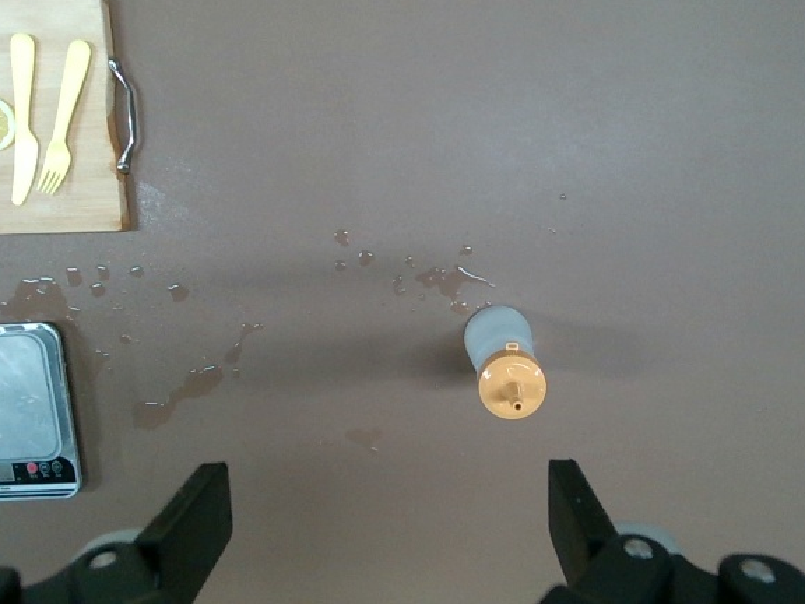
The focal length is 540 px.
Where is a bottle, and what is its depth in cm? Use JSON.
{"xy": [496, 334], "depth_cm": 48.3}
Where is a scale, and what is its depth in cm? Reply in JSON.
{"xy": [27, 453], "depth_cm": 58.9}
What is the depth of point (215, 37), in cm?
55.6
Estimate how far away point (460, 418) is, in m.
0.597
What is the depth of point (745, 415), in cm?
58.0
